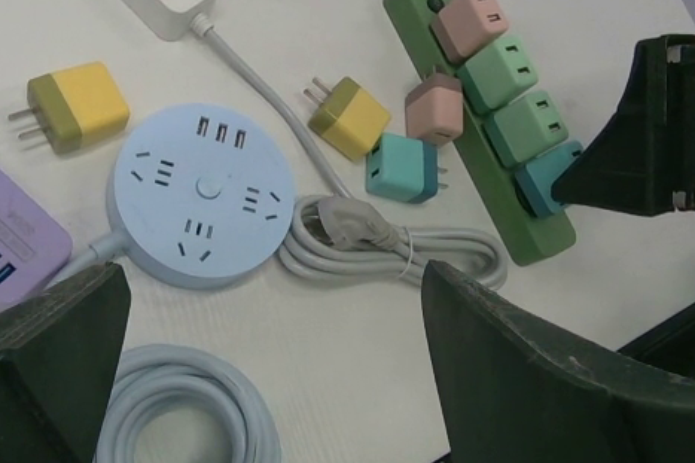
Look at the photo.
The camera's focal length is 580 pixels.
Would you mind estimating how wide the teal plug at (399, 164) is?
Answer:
Approx. 0.050 meters
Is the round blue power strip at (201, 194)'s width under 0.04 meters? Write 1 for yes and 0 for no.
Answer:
0
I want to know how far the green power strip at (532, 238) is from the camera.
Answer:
Approx. 0.428 meters
